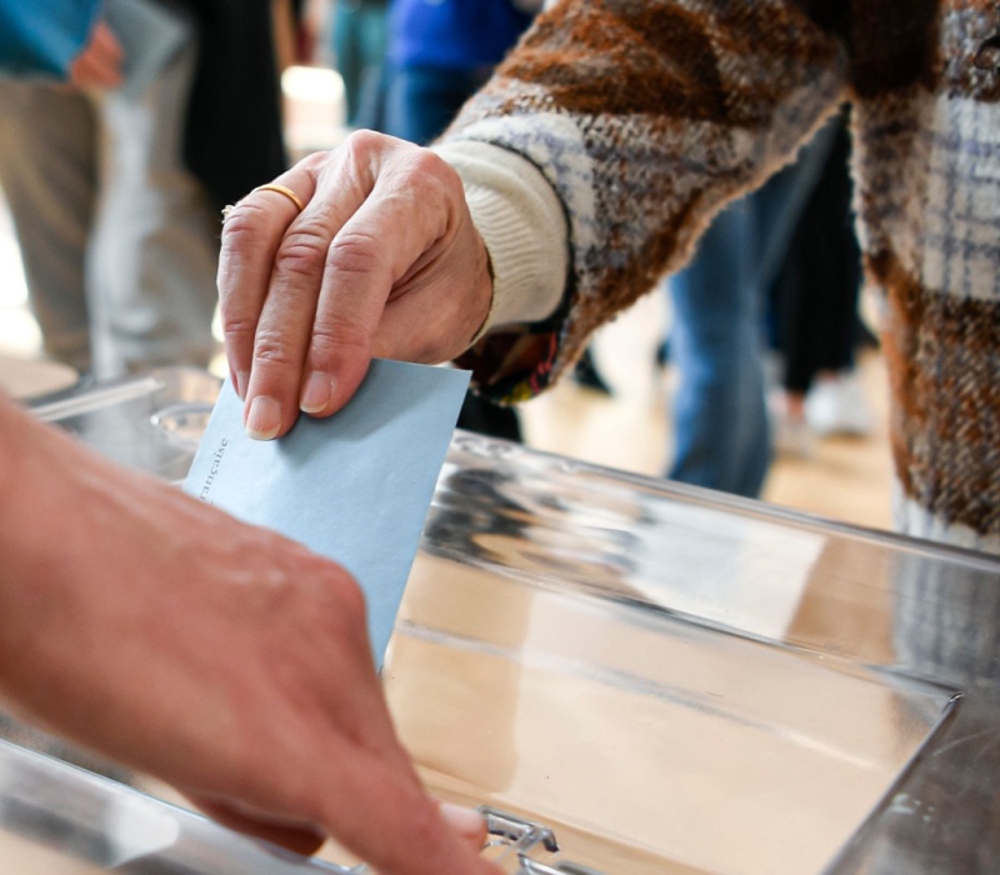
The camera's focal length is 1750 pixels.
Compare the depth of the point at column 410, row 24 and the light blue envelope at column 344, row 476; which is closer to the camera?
The light blue envelope at column 344, row 476 is closest.

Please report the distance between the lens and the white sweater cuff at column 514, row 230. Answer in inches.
About 25.7 inches from the camera.

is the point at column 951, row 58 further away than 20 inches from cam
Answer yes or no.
yes

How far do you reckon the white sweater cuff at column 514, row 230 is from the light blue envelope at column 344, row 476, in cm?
They're about 12.7 centimeters apart.

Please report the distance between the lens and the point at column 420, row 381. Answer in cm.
59.1 centimeters from the camera.

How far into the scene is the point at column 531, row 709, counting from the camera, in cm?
Depth: 59.7 centimeters.

